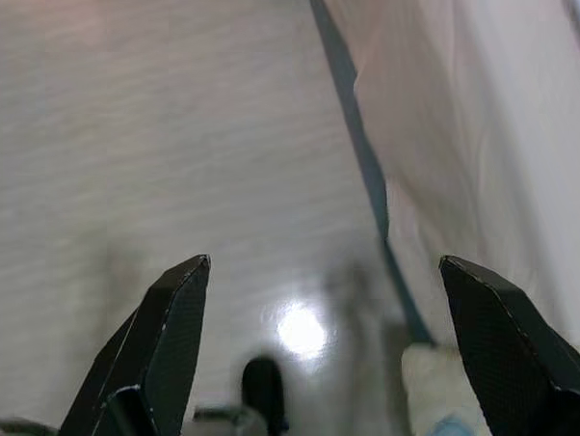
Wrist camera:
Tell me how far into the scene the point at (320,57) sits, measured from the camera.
around 0.802 meters
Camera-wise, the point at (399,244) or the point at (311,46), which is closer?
the point at (399,244)
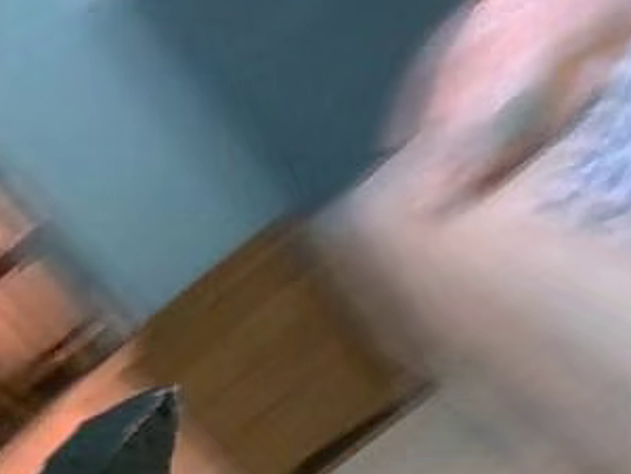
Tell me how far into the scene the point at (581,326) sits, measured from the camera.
around 0.734 meters
